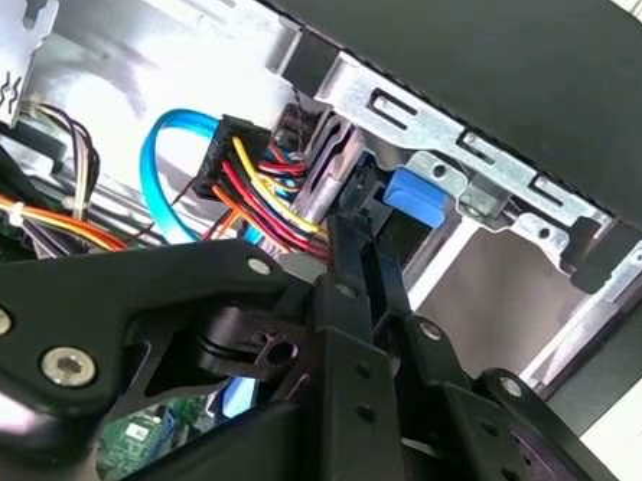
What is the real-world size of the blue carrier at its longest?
0.7 inches
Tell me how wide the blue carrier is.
0.4 inches
